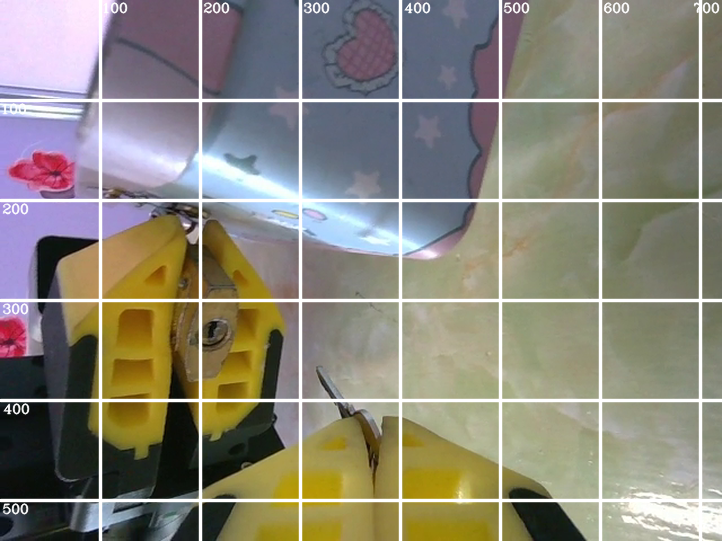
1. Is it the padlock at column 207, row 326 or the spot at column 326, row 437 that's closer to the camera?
the spot at column 326, row 437
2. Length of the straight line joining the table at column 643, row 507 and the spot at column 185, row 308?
13.0 centimetres
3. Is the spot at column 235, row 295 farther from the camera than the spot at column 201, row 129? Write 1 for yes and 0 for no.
1
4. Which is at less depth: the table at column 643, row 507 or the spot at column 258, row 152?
the spot at column 258, row 152
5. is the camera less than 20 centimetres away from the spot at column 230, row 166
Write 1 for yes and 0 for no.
1
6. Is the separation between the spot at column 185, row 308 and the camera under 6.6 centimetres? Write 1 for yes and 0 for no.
0
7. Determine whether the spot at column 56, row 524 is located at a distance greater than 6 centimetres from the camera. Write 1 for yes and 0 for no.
1
